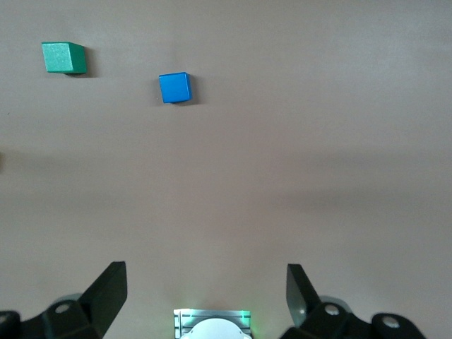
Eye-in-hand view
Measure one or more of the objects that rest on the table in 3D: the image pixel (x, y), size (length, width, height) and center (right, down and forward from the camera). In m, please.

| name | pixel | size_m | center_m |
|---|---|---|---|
| green cube | [61, 57] | [0.056, 0.051, 0.048] | [-0.291, -0.202, 0.502] |

